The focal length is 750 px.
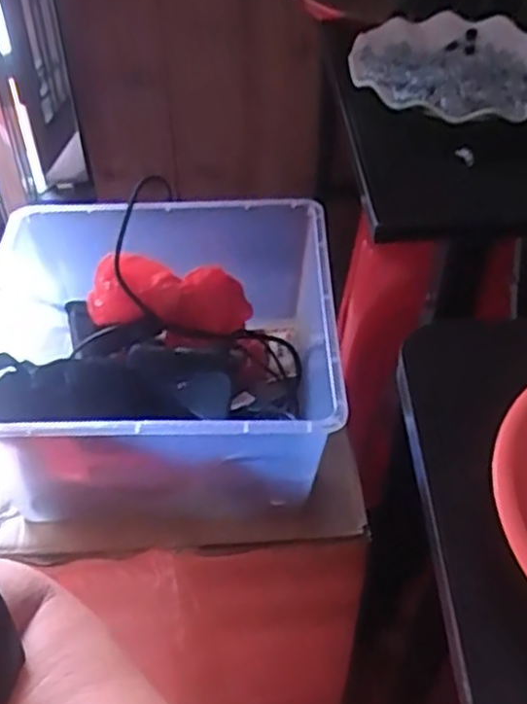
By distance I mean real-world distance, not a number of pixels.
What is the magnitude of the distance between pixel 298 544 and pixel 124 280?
0.31 meters

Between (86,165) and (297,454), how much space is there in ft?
5.00

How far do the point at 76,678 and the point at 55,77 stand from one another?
178.6cm

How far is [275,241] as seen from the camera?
2.525 ft

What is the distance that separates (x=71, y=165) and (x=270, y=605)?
4.858 ft

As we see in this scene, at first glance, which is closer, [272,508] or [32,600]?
[32,600]

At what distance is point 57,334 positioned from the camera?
842mm

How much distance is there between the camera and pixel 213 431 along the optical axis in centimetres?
53.0

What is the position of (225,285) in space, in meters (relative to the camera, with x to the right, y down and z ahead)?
(-0.038, -0.065, 0.749)

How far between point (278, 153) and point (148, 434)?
3.626 feet

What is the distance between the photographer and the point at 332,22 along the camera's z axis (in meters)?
0.76

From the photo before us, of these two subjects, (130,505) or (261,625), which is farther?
(261,625)

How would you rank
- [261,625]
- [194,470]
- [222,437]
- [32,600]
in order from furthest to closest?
[261,625] > [194,470] > [222,437] > [32,600]

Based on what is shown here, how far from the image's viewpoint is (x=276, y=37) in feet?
4.44

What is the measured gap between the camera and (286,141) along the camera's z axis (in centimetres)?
150.3

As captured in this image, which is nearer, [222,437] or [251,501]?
[222,437]

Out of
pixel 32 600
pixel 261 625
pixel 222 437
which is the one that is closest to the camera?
pixel 32 600

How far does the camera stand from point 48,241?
30.49 inches

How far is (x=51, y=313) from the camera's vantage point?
819 mm

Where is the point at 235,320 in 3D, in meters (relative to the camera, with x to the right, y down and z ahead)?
(-0.028, -0.031, 0.760)

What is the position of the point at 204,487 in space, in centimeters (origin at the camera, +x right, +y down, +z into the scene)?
(-5.0, 11.5, 62.7)

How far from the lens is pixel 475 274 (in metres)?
0.56

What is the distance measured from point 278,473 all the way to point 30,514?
21.6cm
